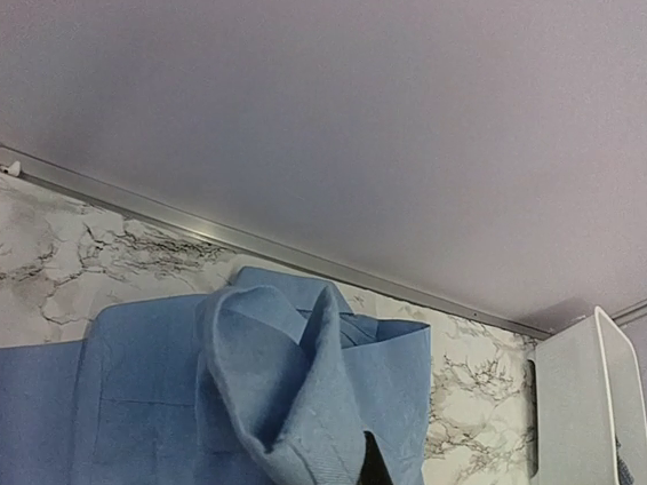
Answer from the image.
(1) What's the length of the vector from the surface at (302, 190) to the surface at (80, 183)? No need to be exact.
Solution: 9 inches.
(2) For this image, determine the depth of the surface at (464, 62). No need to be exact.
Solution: 10 inches.
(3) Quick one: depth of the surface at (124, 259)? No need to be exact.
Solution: 13 inches.
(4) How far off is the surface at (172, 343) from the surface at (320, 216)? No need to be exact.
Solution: 8 inches.
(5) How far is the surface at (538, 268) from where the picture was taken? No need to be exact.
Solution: 20 inches.
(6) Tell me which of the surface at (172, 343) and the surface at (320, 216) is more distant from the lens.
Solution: The surface at (320, 216).
